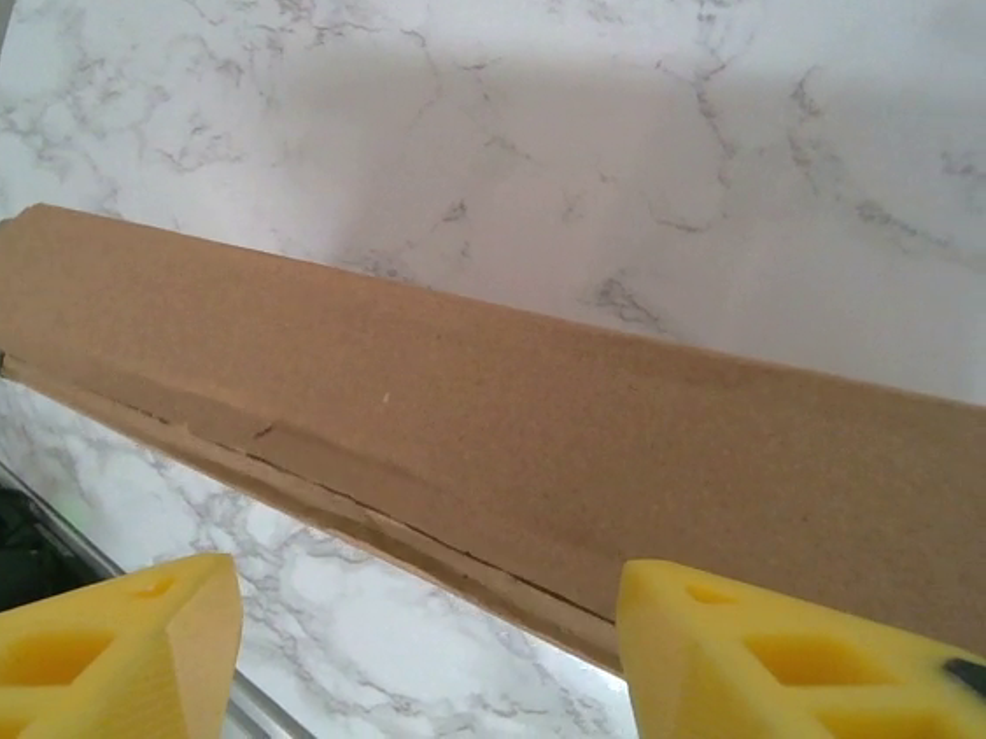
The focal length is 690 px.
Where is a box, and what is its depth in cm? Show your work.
Pixel: (443, 426)
Edges: (432, 575), (490, 305)
Apparent size = sqrt((490 - 432)**2 + (575 - 305)**2) = 276 px
Real size ~ 6.3 cm
Depth = focal length * real size / apparent size = 690 * 6.3 / 276 = 15.8 cm
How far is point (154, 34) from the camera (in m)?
0.461
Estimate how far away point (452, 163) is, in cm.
33.5
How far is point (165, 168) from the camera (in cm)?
44.4
